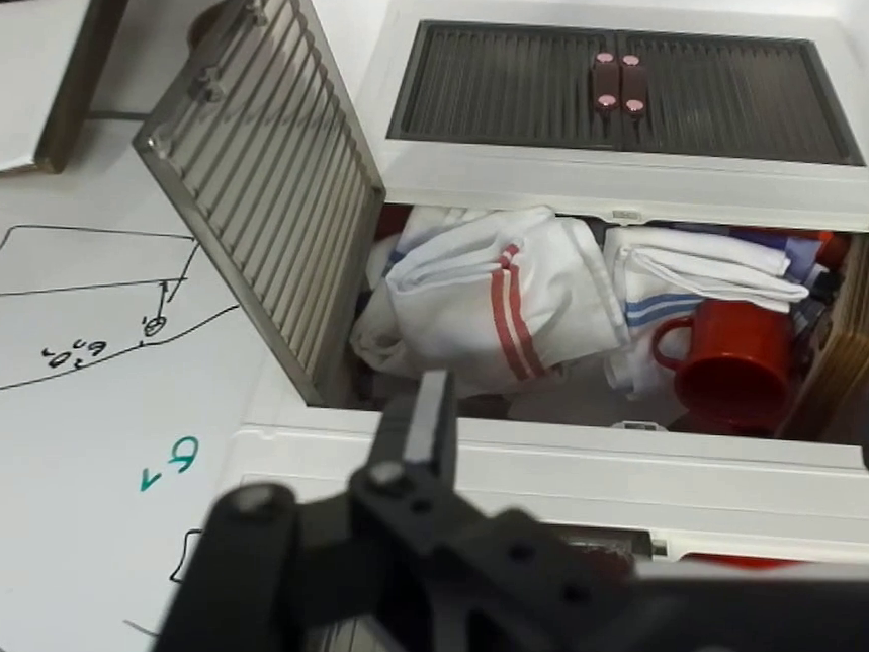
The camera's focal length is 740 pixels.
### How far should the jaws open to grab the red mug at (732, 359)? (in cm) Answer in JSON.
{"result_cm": 11.1}

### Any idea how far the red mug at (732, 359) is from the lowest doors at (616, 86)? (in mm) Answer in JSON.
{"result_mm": 260}

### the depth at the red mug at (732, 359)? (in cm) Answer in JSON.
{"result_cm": 56.6}

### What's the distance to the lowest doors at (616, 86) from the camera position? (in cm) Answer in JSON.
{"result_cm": 64.8}

